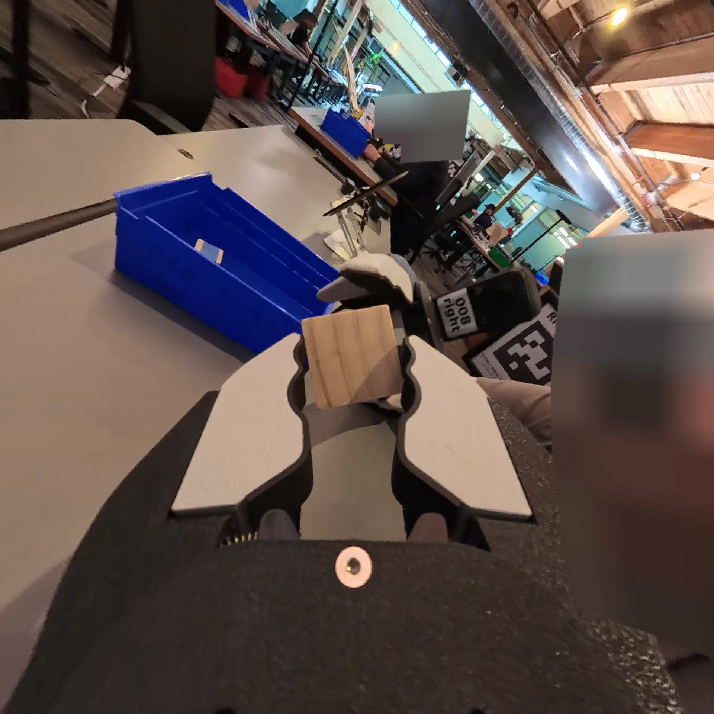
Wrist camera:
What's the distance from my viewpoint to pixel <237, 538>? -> 0.064 m
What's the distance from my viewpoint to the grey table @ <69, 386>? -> 0.279 m
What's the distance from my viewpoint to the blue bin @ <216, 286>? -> 0.377 m
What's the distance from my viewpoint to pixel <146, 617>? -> 0.043 m
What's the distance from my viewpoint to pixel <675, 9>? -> 3.057 m
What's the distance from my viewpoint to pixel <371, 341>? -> 0.125 m
